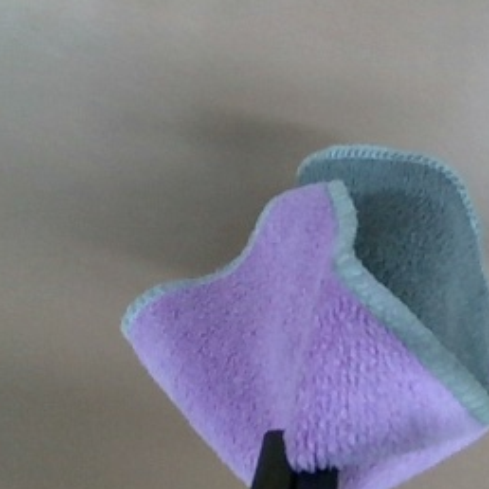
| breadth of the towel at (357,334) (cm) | 8.5 |
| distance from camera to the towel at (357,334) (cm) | 14.9 |
